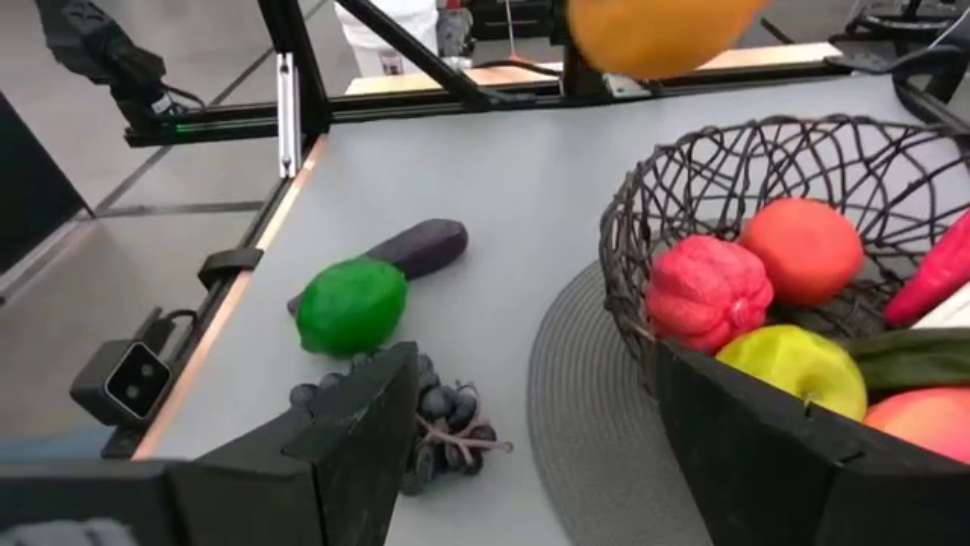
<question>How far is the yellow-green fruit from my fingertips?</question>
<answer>19.3 cm.</answer>
